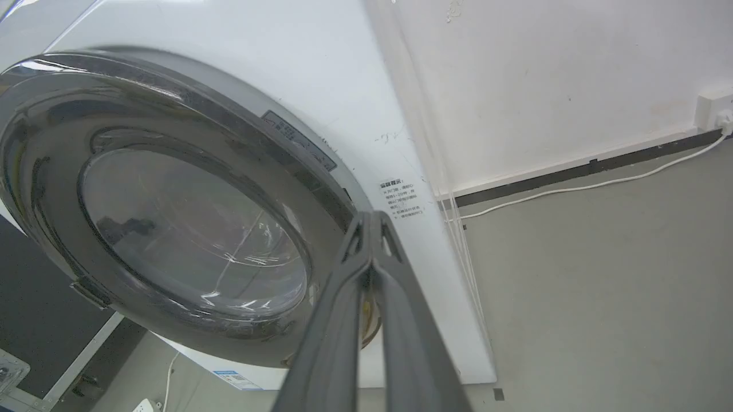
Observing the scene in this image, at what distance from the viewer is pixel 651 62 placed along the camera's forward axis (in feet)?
2.02

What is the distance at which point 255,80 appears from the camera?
22.0cm

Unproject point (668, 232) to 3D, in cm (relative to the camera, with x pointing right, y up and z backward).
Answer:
(66.9, -6.6, -59.1)

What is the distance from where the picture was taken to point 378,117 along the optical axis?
22.5 cm

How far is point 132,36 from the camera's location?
0.21 m

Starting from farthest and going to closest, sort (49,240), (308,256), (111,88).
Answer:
(49,240), (308,256), (111,88)

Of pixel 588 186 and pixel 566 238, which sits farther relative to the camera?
pixel 588 186

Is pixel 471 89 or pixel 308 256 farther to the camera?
pixel 471 89

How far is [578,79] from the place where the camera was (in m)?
0.66

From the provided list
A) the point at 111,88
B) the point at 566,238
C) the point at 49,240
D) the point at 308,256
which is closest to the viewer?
the point at 111,88

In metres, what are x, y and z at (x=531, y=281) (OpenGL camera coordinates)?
(0.385, -0.184, -0.648)

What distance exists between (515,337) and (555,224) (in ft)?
1.11

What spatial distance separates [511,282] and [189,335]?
26.44 inches

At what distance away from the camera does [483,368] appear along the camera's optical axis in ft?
1.54

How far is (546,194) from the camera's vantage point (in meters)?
0.82

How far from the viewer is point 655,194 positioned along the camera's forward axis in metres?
0.67

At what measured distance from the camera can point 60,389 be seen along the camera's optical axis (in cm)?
81.5

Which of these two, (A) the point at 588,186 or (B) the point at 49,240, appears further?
(A) the point at 588,186

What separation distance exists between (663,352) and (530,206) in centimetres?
44.3

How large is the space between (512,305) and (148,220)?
0.70 metres

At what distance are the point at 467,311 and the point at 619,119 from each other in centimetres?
71.5

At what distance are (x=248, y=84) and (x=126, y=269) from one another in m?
0.39

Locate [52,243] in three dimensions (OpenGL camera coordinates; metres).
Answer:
(-0.427, -0.055, -0.363)
